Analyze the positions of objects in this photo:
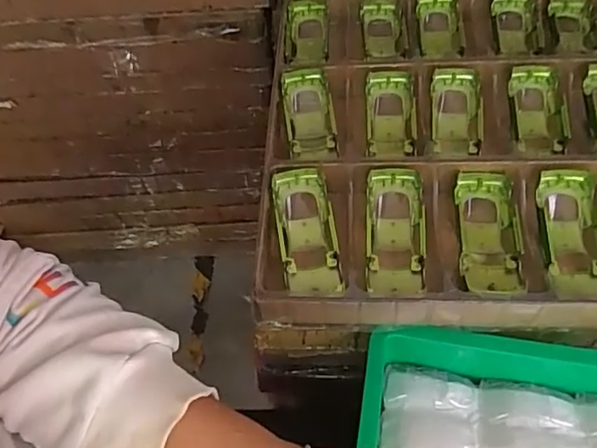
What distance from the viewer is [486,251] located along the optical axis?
498 millimetres

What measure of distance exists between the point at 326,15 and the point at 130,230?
2.077ft

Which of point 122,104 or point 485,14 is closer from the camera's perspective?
point 485,14

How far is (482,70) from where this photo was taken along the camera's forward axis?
58.5 centimetres

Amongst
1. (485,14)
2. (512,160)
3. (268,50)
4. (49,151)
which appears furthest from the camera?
(49,151)

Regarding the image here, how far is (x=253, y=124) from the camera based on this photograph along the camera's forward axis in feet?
2.982

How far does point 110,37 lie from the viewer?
2.499 ft

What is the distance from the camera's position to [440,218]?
519 mm

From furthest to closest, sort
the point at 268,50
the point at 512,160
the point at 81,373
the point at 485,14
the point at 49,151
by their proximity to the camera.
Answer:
the point at 49,151 → the point at 268,50 → the point at 485,14 → the point at 512,160 → the point at 81,373

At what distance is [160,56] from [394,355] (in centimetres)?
56.3

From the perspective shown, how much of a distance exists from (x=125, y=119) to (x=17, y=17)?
22.2 cm

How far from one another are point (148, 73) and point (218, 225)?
0.382 meters

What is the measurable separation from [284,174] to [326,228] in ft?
0.220

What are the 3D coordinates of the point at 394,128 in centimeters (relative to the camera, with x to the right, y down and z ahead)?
(10.8, -10.7, 59.3)

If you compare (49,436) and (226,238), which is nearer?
(49,436)

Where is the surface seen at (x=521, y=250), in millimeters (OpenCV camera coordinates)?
(196, 24, 465)

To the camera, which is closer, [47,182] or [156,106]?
[156,106]

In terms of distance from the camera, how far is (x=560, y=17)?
2.263 feet

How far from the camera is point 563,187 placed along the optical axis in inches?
19.92

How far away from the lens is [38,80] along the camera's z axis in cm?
83.5

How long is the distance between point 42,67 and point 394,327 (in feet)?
2.234

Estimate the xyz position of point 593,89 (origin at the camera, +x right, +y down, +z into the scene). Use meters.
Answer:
(0.329, -0.150, 0.589)

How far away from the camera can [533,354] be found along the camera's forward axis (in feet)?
1.449
